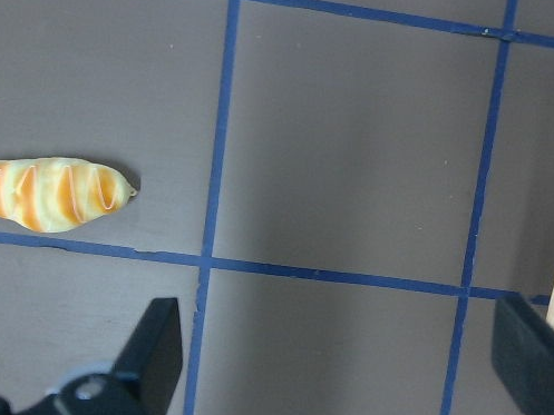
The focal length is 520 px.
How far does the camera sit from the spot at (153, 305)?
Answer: About 14.0 centimetres.
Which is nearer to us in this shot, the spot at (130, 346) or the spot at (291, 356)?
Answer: That would be the spot at (130, 346).
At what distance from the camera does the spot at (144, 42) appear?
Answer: The depth is 44.8 centimetres.
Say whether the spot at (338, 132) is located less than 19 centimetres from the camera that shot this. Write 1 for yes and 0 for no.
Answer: 0
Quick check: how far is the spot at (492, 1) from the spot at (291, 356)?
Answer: Approximately 37.0 centimetres.
